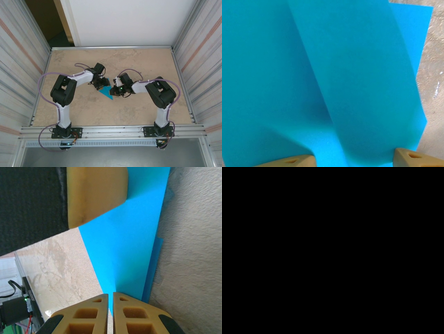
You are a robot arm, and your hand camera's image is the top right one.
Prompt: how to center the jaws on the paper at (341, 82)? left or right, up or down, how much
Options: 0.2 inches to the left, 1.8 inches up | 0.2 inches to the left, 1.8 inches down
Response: 0.2 inches to the left, 1.8 inches up

